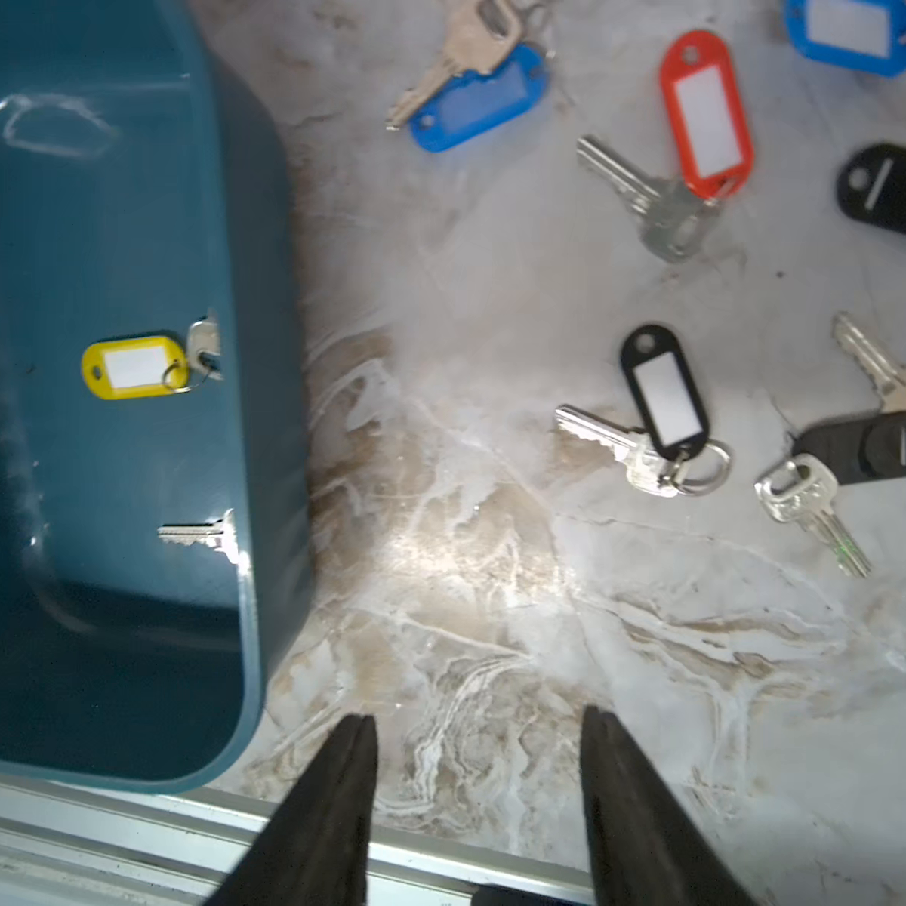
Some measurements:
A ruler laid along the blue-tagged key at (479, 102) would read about 4.9 cm.
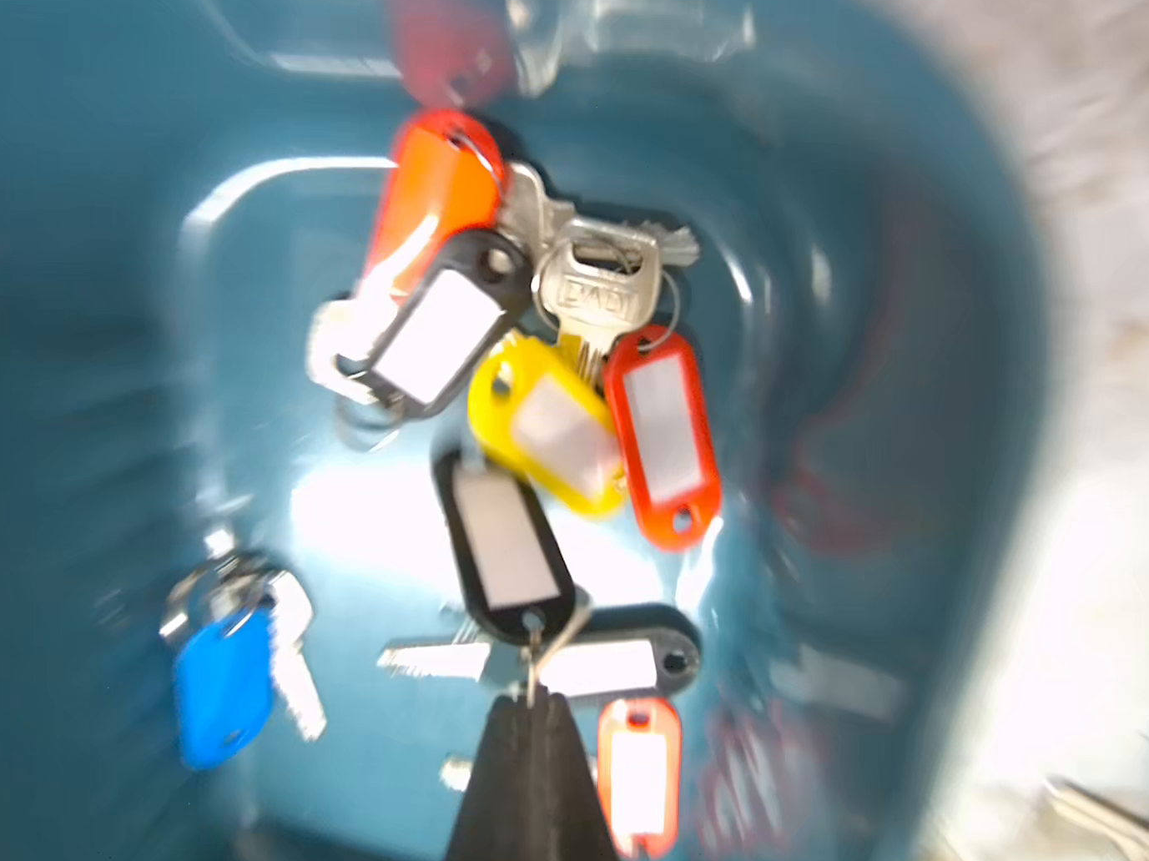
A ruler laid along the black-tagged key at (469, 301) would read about 4.3 cm.
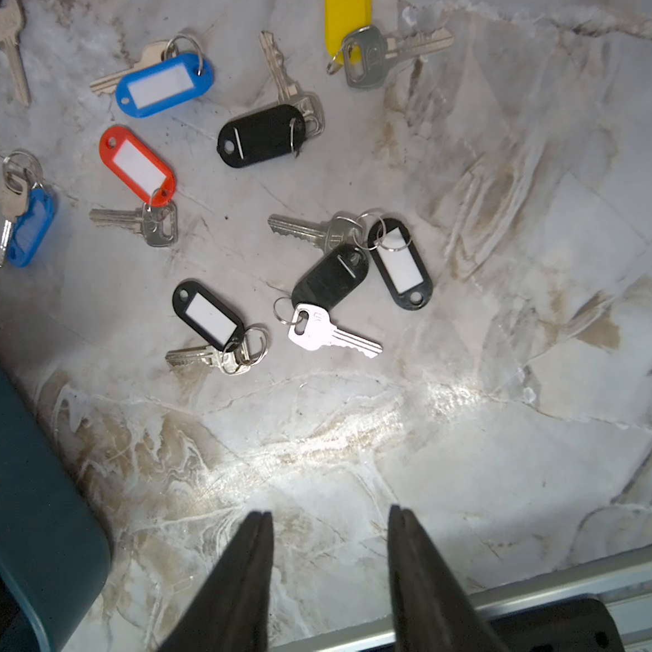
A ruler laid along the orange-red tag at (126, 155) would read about 5.0 cm.
